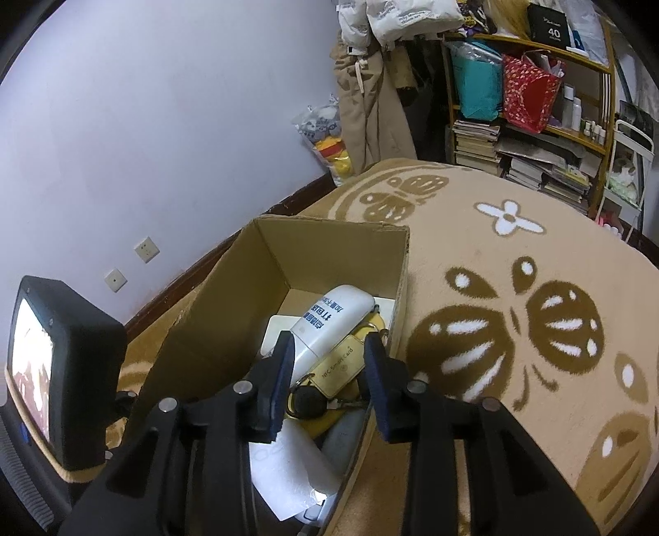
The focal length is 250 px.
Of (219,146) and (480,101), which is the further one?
(219,146)

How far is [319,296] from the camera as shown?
0.927 feet

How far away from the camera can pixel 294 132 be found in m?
1.04

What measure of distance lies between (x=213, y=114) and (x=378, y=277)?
98.5cm

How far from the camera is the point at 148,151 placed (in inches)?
27.52

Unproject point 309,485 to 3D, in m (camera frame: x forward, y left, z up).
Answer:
(0.113, 0.012, -0.127)

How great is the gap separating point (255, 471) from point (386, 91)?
1.12 m

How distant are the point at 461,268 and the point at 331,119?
3.228ft

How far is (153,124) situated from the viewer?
65.8 cm

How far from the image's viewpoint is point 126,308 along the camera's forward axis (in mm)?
882

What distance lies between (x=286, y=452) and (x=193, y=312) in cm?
12.0

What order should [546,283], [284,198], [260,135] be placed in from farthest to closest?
[284,198] > [260,135] > [546,283]

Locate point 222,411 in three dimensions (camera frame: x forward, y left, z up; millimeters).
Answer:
(62, 31, -41)

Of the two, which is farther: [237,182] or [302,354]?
[237,182]

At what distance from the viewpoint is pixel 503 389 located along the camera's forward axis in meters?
0.17

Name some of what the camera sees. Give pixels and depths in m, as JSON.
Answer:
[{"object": "tan patterned blanket", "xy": [514, 330], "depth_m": 0.195}]

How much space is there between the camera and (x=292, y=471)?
0.396ft

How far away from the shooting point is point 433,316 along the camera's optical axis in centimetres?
23.2
